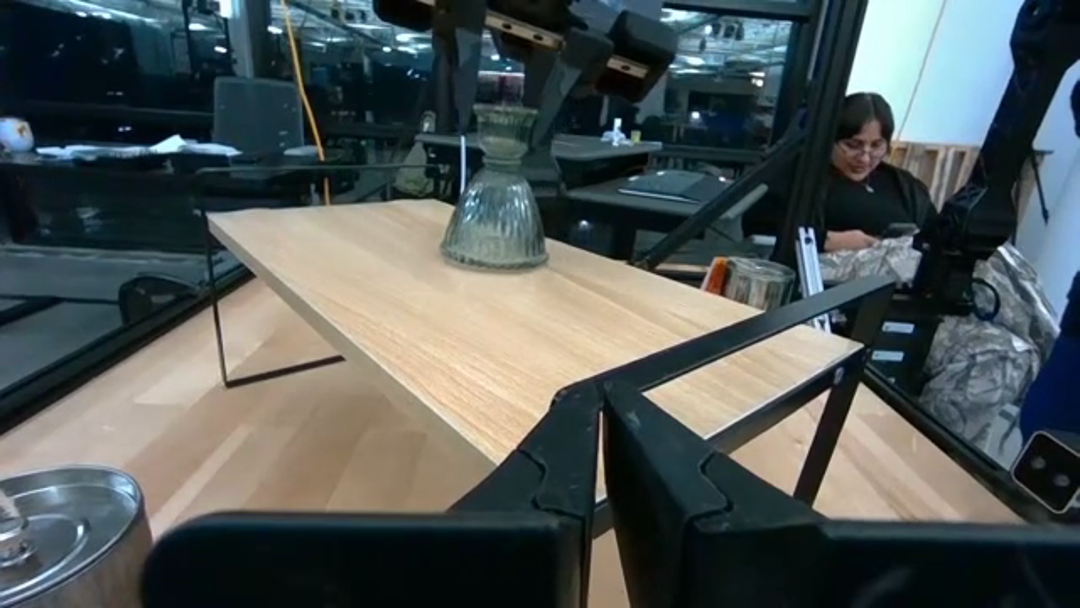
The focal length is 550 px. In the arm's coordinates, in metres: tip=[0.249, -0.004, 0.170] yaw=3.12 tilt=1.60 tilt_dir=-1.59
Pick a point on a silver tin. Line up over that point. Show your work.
Silver tin: at (68, 532)
Going straight down, the gripper lands: below the image
Error right in the image ~ -0.175 m
Error up in the image ~ 0.063 m
Image right, in the arm's axes = (cos(yaw), sin(yaw)) = (cos(3.12), sin(3.12)) = (-1.000, 0.022)
Image up, in the arm's axes = (-sin(yaw), cos(yaw)) = (-0.022, -1.000)
Move = error right * image right + error up * image up = -0.175 * (-1.000, 0.022) + 0.063 * (-0.022, -1.000) = (0.174, -0.067) m
New position = tip + move = (0.249, -0.004) + (0.174, -0.067) = (0.423, -0.071) m
Length of the move = sqrt(0.174**2 + (-0.067)**2) = 0.186 m
Lined up before the move (within 0.02 m)? 0.186 >= 0.02, so no
